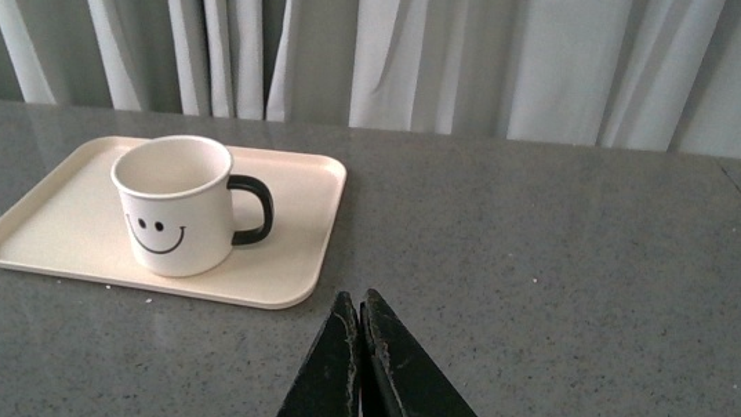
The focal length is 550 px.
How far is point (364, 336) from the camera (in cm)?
8.5
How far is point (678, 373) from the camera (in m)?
0.37
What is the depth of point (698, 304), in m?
0.42
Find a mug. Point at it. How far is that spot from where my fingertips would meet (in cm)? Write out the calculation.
Where the fingertips would meet: pixel (356, 306), depth ≈ 10.0 cm
Mug: pixel (173, 180), depth ≈ 47.0 cm
Ahead = object depth − fingertip depth = 47.0 − 10.0 = 37.0 cm
Right of the fingertips ≈ -12.8 cm
Down from the fingertips ≈ -2.5 cm
Distance = √(ahead² + right² + down²) = √(37.0² + (-12.8)² + (-2.5)²) = 39.2 cm
